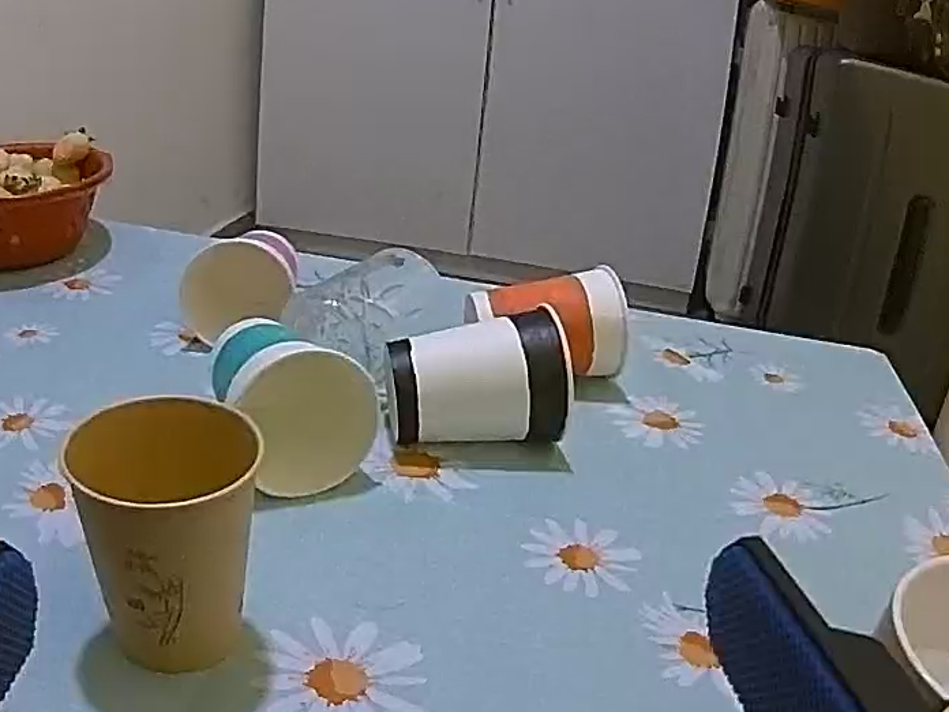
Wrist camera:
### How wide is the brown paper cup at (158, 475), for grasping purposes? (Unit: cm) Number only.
5.7

